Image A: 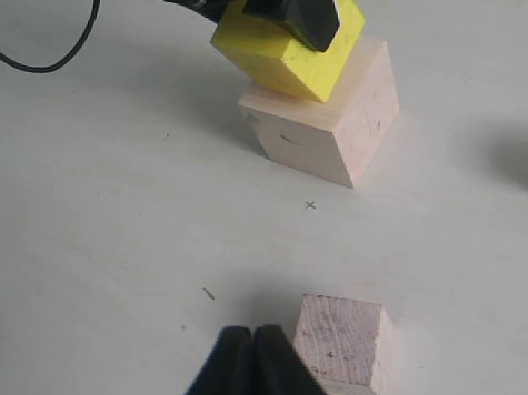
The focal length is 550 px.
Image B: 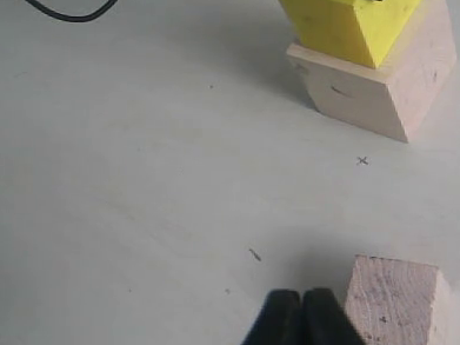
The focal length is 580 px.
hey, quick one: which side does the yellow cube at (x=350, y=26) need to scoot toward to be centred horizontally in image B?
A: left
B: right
A

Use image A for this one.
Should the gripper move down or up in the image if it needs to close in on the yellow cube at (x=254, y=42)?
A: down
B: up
B

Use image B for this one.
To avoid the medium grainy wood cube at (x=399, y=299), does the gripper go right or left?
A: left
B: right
A

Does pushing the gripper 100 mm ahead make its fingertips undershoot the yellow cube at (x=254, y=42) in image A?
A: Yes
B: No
A

